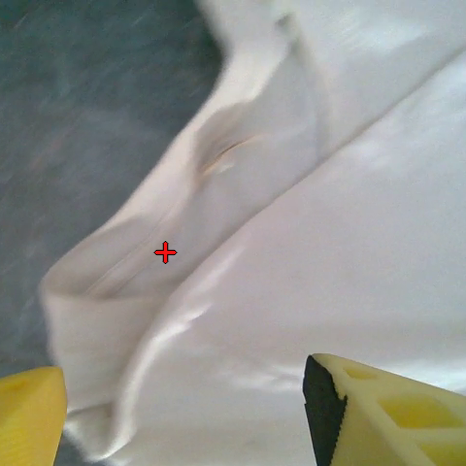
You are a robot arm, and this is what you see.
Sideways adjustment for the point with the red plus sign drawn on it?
8 millimeters left.
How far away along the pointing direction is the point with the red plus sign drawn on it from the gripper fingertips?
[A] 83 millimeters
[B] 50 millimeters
A
